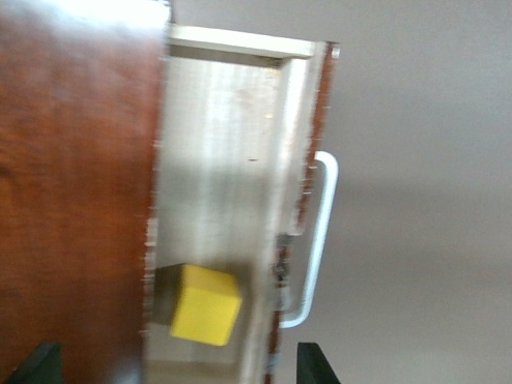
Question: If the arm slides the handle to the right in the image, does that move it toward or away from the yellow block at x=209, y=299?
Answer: away from

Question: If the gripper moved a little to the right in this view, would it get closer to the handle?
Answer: yes

